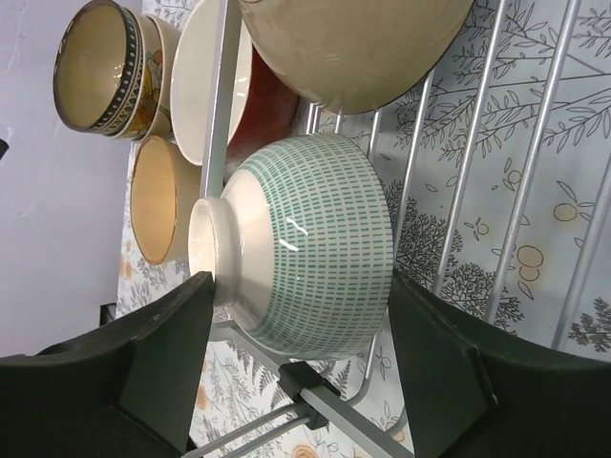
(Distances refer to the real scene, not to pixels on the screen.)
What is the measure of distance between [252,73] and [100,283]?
0.569m

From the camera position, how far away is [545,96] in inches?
5.68

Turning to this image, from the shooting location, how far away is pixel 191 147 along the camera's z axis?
0.291m

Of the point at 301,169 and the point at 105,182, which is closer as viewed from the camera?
the point at 301,169

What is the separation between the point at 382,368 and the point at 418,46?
179mm

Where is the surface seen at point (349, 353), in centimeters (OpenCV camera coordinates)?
(1.8, 4.9, 15.3)

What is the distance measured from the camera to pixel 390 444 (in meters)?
0.154

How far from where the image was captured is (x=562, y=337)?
161mm

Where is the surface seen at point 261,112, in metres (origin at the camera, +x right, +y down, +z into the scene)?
(-0.028, -0.077, 0.237)

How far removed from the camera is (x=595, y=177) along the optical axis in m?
0.151

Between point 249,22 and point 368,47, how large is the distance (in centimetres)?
5.5

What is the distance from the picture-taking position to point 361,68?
14.5 centimetres

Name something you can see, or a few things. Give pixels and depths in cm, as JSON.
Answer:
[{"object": "green-dashed bowl", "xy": [305, 248], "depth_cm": 13.6}]

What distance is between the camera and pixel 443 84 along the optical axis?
0.198 meters

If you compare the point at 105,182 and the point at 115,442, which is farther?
the point at 105,182

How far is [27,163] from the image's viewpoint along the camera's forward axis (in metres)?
0.525

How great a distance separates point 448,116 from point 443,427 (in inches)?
6.19
